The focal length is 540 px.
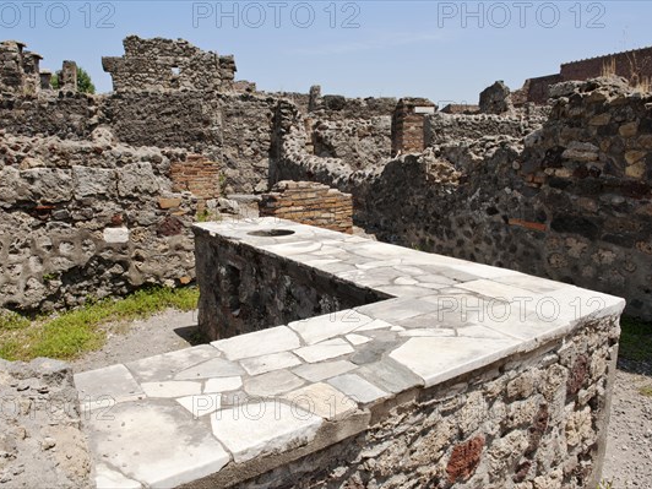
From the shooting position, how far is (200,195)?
35.7 ft

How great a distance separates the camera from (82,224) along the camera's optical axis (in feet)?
19.8

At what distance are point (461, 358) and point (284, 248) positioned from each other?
2423 mm

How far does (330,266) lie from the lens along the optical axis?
3832mm

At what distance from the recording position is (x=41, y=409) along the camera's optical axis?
1.67 metres

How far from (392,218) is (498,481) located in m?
6.87

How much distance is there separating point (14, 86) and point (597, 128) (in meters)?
16.5

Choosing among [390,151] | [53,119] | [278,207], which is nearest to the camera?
[278,207]

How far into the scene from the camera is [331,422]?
1792mm

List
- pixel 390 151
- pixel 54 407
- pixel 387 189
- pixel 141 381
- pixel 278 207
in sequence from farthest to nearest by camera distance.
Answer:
pixel 390 151 > pixel 387 189 > pixel 278 207 > pixel 141 381 > pixel 54 407

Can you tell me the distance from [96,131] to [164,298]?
7819mm

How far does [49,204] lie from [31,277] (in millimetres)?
830

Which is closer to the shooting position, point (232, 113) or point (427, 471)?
point (427, 471)

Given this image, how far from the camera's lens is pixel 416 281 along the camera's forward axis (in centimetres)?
356

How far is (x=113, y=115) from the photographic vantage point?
13423mm

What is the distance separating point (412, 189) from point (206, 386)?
7.02m

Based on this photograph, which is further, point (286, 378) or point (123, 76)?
point (123, 76)

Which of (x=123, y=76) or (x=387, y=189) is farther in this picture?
(x=123, y=76)

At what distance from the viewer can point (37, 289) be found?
229 inches

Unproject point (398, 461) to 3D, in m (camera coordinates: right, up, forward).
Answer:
(0.28, -0.84, 2.08)

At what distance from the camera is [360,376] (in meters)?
2.10

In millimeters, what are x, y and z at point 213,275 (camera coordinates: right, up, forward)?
(-1118, -305, 5313)

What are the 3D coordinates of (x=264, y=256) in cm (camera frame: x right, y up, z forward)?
(-51, -10, 442)
